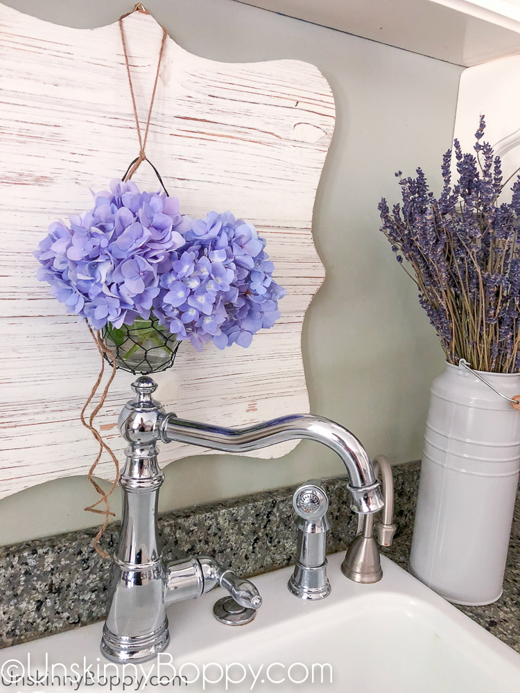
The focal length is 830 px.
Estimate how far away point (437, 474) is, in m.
1.126
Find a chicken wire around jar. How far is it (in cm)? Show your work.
Position in the image: (141, 346)
Edge pixels: (102, 339), (176, 352)
Apparent size = √((176 − 102)² + (352 − 339)²) = 75 px
Real size ≈ 8.1 cm
Depth = focal length × real size ÷ apparent size = 830 × 8.1 ÷ 75 = 89.6 cm
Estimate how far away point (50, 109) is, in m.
0.933
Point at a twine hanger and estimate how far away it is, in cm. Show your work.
Position in the image: (136, 116)
Edge pixels: (139, 3), (166, 194)
Apparent size = √((166 − 139)² + (194 − 3)²) = 193 px
Real size ≈ 22.7 cm
Depth = focal length × real size ÷ apparent size = 830 × 22.7 ÷ 193 = 97.6 cm
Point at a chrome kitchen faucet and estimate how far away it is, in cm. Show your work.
Position in the image: (193, 573)
Edge pixels: (101, 650), (292, 415)
Apparent size = √((292 − 101)² + (650 − 415)²) = 303 px
Real size ≈ 34.9 cm
Depth = focal length × real size ÷ apparent size = 830 × 34.9 ÷ 303 = 95.6 cm
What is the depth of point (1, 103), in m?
0.910
